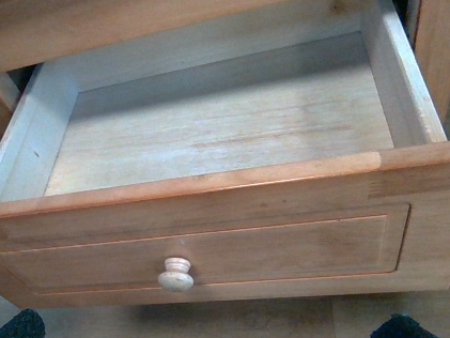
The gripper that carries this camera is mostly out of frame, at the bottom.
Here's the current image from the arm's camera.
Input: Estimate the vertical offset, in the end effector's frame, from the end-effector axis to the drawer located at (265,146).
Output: 60 mm down.
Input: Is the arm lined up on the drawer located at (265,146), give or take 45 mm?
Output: No.
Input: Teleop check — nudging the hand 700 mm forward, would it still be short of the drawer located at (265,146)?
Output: No.
